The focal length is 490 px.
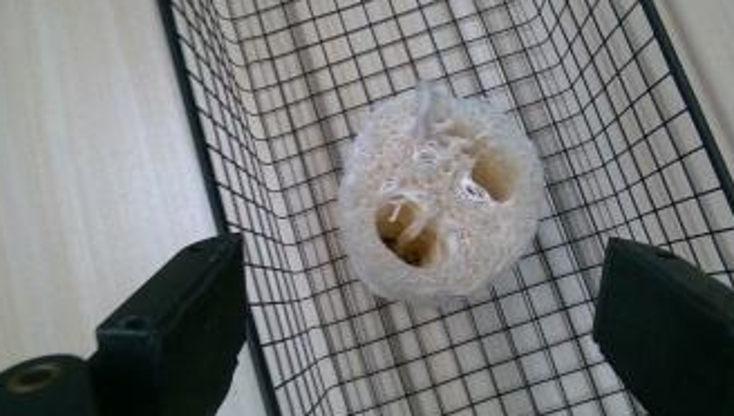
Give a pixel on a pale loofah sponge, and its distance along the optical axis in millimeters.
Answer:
(441,206), 142 millimeters

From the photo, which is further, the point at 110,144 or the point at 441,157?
the point at 110,144

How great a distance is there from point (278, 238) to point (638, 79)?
0.600 ft

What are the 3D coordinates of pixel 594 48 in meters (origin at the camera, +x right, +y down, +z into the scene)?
(0.107, -0.075, 0.229)

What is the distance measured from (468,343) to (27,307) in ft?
0.682

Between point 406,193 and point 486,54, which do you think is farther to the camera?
point 486,54

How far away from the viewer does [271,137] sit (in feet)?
0.768

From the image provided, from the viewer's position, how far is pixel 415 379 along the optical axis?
210mm

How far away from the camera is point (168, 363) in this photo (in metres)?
0.065

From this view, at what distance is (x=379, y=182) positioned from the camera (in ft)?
0.453

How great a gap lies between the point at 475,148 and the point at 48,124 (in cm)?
22.1

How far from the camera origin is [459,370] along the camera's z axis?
0.684 feet

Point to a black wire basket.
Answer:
(236, 92)

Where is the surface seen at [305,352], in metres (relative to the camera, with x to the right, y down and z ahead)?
(-0.028, 0.065, 0.217)

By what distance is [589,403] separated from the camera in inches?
7.96

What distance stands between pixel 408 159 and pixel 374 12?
13.2 cm

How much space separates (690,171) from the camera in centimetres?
21.7

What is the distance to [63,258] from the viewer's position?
0.234 meters

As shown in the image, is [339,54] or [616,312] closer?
[616,312]
